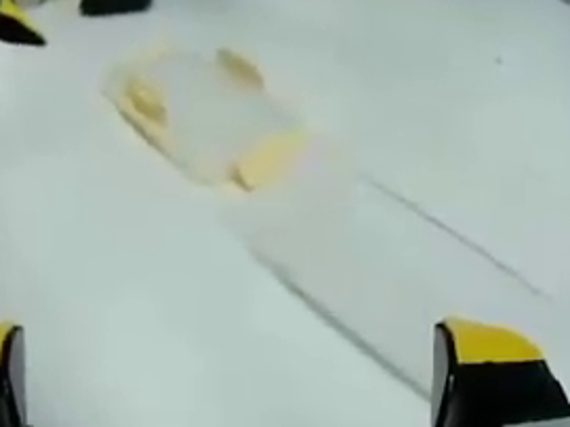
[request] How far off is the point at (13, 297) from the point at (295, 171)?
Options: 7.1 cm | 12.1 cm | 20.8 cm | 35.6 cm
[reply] 20.8 cm
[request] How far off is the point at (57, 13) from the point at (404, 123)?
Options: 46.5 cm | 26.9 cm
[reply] 46.5 cm
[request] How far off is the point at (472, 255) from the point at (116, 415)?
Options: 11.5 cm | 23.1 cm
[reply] 23.1 cm
